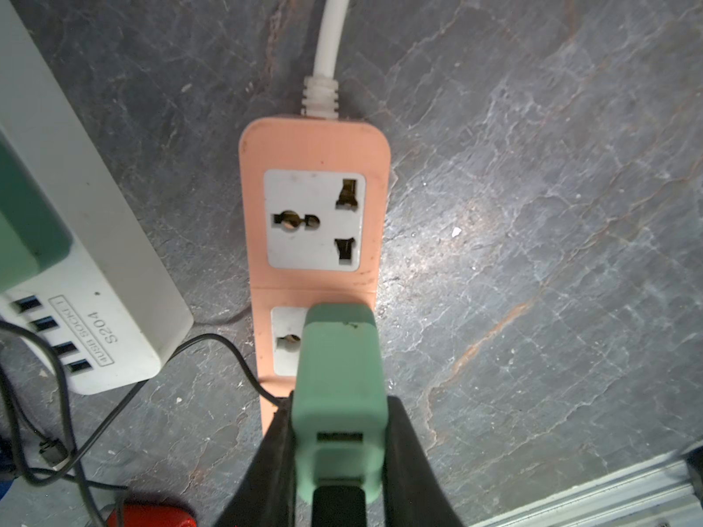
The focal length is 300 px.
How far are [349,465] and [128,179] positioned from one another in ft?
0.43

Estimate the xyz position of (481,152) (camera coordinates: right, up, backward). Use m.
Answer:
(0.054, 0.043, -0.124)

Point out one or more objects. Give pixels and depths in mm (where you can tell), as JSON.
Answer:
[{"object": "white USB power strip", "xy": [105, 291], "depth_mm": 106}, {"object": "green USB adapter", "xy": [340, 365], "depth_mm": 90}, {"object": "orange power strip", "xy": [314, 146], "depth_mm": 91}, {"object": "thin black cable", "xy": [63, 365]}]

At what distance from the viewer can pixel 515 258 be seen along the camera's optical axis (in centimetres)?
14.4

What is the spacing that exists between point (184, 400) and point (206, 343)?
45mm

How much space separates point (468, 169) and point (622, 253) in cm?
8.8

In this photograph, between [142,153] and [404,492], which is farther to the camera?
[142,153]

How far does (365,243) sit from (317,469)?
2.58 inches

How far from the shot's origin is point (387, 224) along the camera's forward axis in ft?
0.44

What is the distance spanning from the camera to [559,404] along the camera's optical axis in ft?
0.61

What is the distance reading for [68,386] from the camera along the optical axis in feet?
0.41

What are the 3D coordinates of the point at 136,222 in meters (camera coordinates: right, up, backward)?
(-0.096, 0.017, -0.126)

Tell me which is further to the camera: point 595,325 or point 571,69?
point 595,325

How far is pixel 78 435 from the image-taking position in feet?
0.60

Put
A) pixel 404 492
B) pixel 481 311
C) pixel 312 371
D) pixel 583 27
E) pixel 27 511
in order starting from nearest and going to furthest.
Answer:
pixel 404 492 < pixel 312 371 < pixel 583 27 < pixel 481 311 < pixel 27 511

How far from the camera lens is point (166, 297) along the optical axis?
13.3 centimetres

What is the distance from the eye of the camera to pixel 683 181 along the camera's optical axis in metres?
0.13

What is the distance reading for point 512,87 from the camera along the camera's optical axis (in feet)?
0.38
